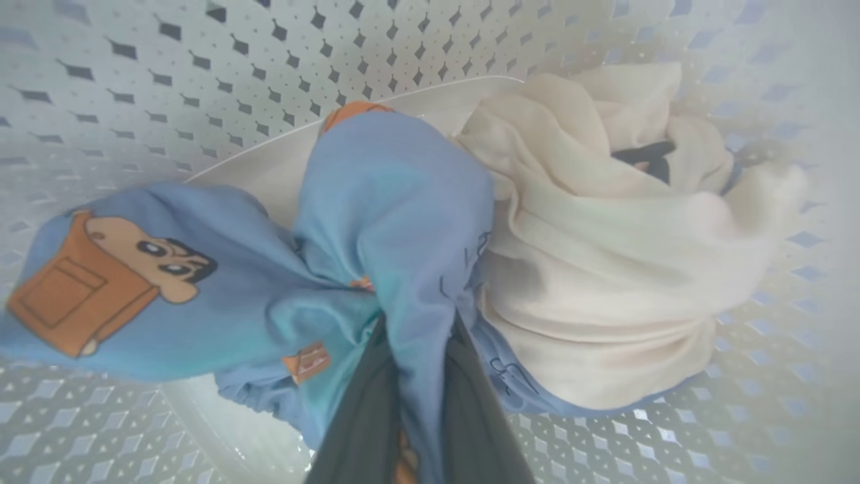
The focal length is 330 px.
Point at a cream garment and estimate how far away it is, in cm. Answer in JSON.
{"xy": [628, 254], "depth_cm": 9.1}
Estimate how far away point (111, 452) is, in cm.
12.4
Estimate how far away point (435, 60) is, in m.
0.13
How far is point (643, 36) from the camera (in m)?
0.11
